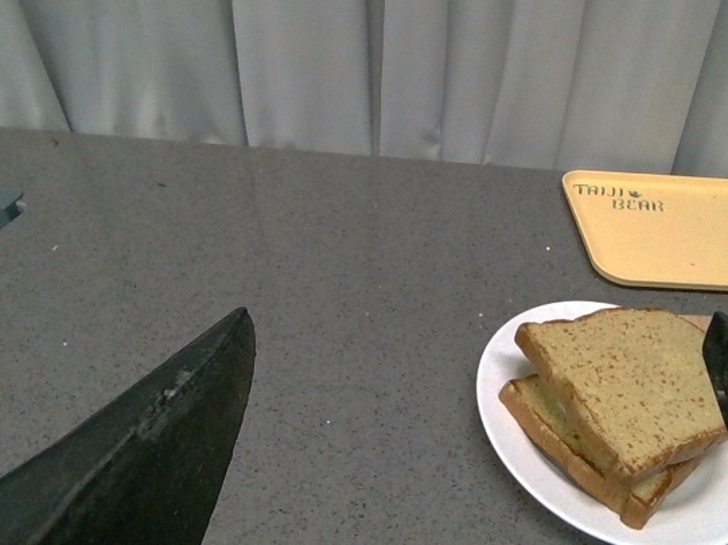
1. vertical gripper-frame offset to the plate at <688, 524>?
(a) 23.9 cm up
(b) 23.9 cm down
b
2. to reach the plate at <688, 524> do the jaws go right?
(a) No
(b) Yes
b
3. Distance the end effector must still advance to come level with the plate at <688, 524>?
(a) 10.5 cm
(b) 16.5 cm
a
